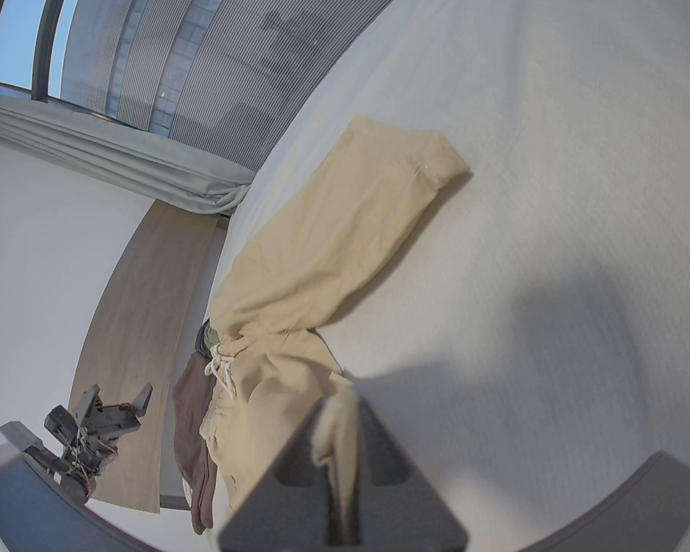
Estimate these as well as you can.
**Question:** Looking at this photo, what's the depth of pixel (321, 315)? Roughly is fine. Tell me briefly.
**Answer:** Maybe 173 millimeters.

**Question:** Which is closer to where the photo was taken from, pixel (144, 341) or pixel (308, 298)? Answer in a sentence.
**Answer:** Pixel (308, 298) sits closer.

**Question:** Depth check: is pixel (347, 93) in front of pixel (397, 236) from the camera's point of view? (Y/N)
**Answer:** N.

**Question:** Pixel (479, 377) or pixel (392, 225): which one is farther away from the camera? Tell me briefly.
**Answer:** Pixel (392, 225), by depth.

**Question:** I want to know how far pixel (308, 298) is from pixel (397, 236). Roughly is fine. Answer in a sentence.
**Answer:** That's roughly 90 millimeters.

